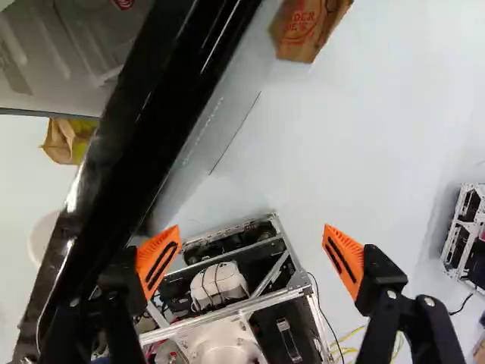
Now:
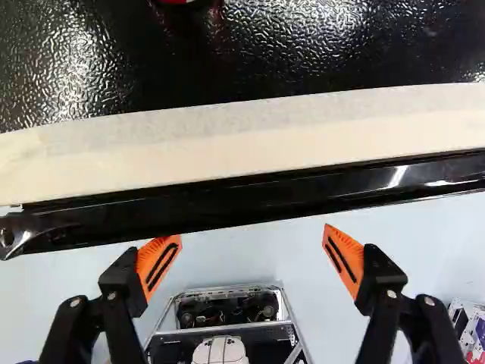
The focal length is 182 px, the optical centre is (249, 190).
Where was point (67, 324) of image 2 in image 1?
on the gripper
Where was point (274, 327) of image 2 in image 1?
[265, 244]
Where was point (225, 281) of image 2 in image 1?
[221, 223]
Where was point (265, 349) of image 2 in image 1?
[260, 265]
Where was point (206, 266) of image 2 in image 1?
[198, 214]
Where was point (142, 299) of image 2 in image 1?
on the gripper
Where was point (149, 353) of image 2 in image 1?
[158, 293]
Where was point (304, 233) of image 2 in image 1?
[286, 156]
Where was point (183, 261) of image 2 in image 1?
[175, 214]
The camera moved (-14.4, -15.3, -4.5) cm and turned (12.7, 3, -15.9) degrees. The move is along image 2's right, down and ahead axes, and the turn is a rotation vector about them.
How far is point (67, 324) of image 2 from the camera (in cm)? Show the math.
Match in image 1: it moves with the camera, so can't triangulate
Depth by eye ~ 8.8 cm
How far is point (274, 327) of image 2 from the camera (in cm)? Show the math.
Match in image 1: (265, 244)
Lens distortion: small
Corrected for the turn = (265, 244) rotated by (-12.7, -3, 15.9) degrees = (234, 292)
Disparity in x = 234 - 274 = -40 px
Pixels from centre = 234 - 249 = -15 px
Depth = (focal length * move right - pixels from centre * move ahead) / disparity = (182 * (-14.4) - (-15) * (-4.5)) / (-40) = (-2620.8 - 67.5) / (-40) = -2688.3 / (-40) = 67.2 cm
